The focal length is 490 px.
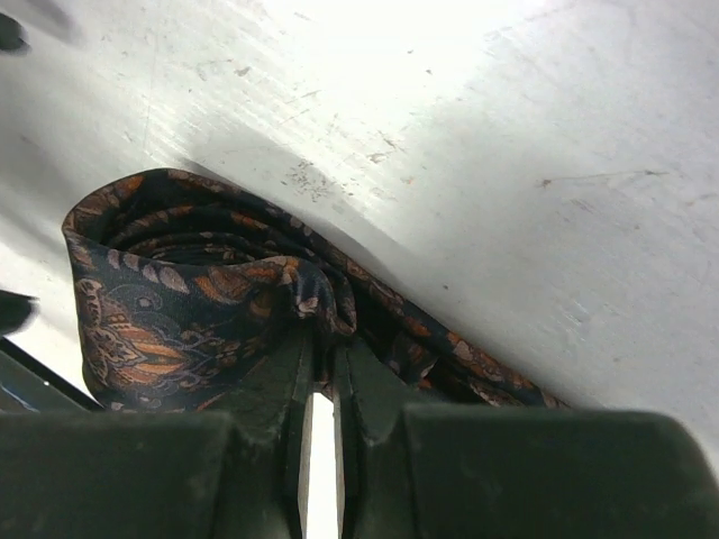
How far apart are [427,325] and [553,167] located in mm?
51

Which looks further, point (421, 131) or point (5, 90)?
point (5, 90)

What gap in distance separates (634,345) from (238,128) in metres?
0.11

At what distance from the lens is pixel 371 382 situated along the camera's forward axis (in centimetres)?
9.4

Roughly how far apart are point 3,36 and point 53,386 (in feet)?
0.93

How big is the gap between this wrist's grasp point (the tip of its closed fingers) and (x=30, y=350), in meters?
0.24

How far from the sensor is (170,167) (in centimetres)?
14.0

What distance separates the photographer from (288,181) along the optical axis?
0.415 feet

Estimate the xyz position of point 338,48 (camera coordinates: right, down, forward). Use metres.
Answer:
(-0.004, -0.045, 0.100)

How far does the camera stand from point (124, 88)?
0.13 m

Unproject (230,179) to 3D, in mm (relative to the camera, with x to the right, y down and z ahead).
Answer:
(-36, -25, 134)

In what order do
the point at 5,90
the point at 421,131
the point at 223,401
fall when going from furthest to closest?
the point at 5,90 > the point at 421,131 > the point at 223,401

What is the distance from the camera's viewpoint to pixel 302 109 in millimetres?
112

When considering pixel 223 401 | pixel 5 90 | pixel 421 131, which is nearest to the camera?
pixel 223 401

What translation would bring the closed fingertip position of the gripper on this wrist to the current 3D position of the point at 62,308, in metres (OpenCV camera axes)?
(-0.135, 0.001, 0.082)

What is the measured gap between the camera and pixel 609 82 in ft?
0.28

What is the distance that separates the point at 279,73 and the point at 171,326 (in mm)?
64

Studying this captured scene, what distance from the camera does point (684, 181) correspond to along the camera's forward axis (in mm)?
91

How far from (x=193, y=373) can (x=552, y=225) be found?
0.09 meters

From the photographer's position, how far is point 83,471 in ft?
0.10

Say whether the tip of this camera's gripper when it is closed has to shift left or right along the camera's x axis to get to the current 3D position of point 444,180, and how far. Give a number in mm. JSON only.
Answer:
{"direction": "right", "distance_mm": 30}

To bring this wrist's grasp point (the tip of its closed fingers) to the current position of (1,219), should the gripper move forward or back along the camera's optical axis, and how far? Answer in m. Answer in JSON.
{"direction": "forward", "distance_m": 0.052}

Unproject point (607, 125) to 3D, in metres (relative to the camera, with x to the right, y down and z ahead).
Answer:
(0.045, -0.026, 0.090)

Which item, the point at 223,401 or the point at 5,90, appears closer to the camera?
the point at 223,401

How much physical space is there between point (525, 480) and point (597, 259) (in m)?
0.09

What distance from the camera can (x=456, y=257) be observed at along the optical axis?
0.12 metres
